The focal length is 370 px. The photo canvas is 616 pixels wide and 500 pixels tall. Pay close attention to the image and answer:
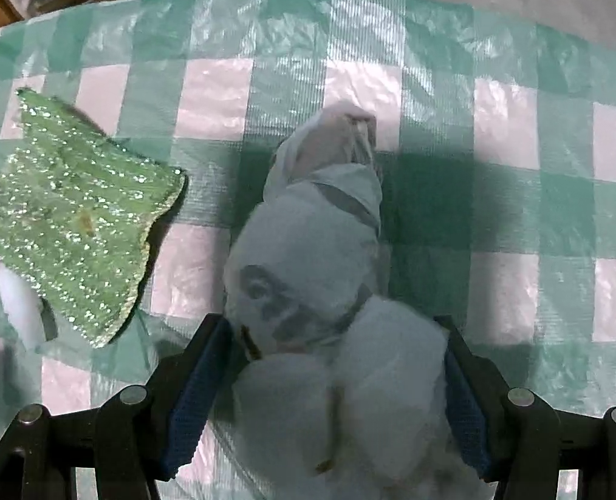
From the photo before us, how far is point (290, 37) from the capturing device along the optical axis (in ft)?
0.434

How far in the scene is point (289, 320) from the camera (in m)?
0.092

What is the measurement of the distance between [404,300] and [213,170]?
0.086m

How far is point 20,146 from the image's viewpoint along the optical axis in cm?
14.2

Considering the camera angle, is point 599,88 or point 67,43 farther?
point 67,43

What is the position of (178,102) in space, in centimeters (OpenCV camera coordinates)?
(-5.4, -6.0, 14.0)

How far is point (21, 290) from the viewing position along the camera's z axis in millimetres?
126

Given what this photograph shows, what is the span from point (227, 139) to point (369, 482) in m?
0.125

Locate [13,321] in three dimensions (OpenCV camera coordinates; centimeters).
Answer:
(-13.0, 3.3, 12.5)

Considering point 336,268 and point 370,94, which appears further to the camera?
point 370,94

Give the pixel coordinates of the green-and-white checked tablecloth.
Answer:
(588, 201)

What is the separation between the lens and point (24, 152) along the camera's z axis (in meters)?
0.135

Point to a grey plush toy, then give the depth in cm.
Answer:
[321, 261], 9.3 cm

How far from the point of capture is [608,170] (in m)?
0.122

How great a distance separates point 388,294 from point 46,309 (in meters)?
0.147

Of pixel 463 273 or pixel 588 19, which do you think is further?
pixel 588 19

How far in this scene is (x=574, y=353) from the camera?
11.8 cm

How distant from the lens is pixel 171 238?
0.452 feet

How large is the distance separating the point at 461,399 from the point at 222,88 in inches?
5.37
